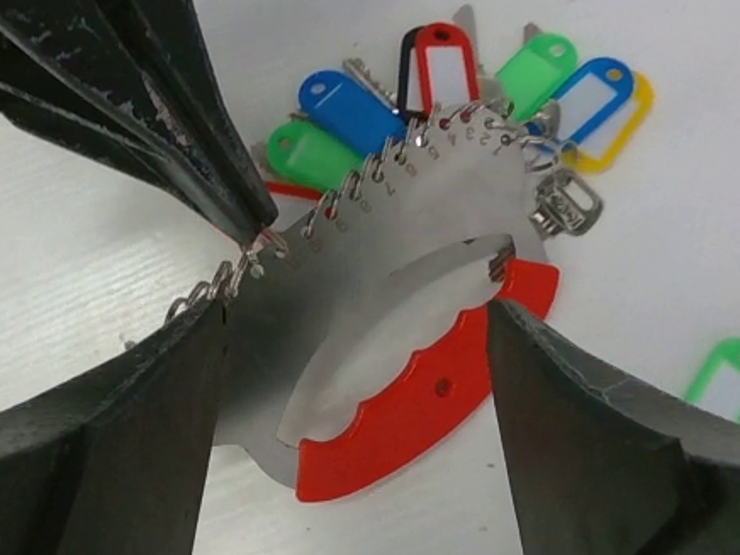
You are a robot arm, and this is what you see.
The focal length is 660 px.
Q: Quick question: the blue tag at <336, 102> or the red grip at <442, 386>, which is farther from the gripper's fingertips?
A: The blue tag.
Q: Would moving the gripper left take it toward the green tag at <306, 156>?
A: Yes.
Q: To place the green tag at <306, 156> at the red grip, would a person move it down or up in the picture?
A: Down.
